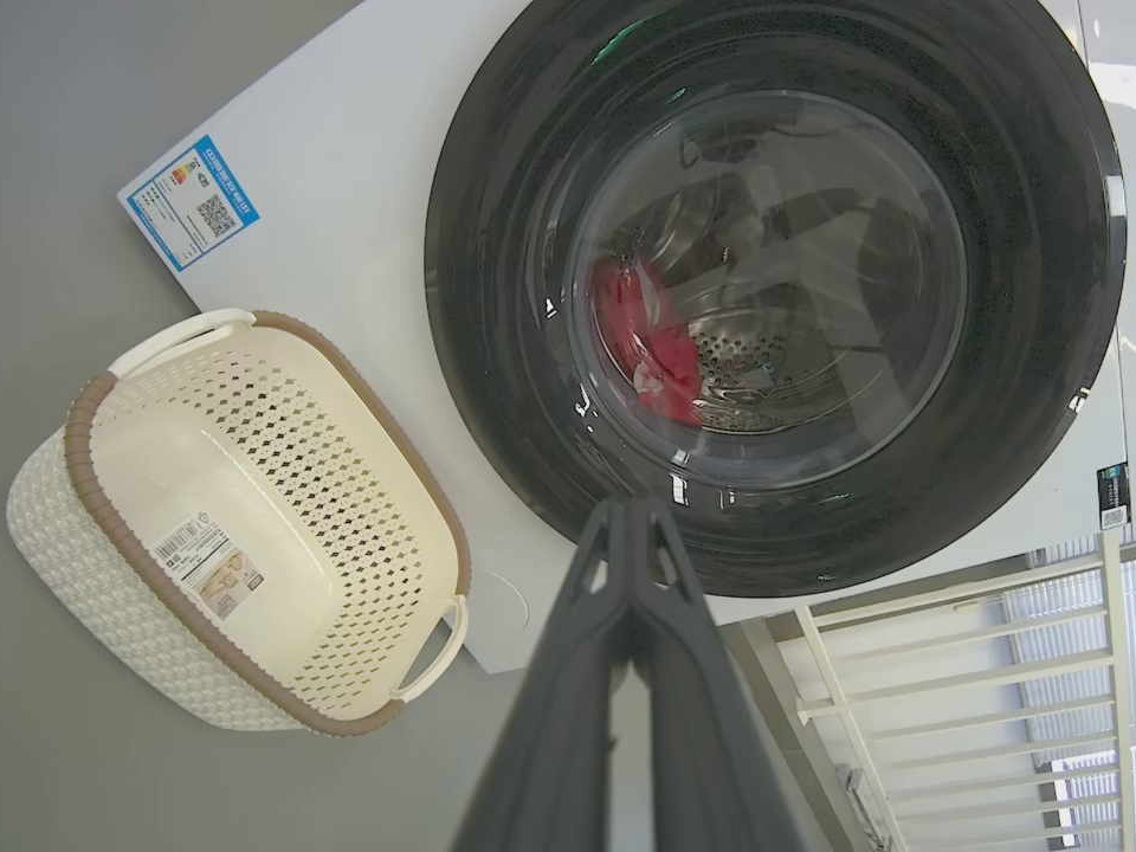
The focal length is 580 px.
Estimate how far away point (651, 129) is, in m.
0.380
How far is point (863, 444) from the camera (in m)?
0.459
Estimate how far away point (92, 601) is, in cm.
30.8
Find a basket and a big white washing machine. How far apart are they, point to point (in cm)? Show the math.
Basket: pixel (238, 534), depth ~ 45.7 cm
Big white washing machine: pixel (812, 268), depth ~ 43.4 cm
Gap across the image ~ 50.3 cm
Depth gap = 45.7 - 43.4 = 2.3 cm
Total distance = sqrt(gap across the image**2 + depth gap**2) = sqrt(50.3**2 + 2.3**2) = 50.4 cm
